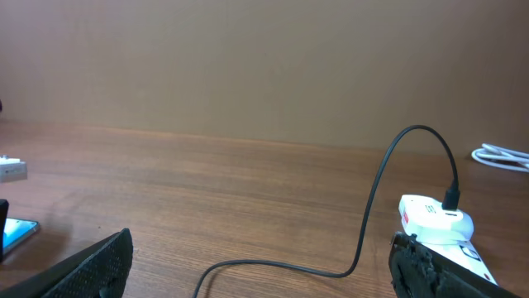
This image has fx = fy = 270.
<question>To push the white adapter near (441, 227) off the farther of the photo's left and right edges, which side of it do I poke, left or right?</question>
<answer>right</answer>
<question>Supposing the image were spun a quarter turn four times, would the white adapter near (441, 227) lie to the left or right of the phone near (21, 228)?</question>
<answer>right</answer>
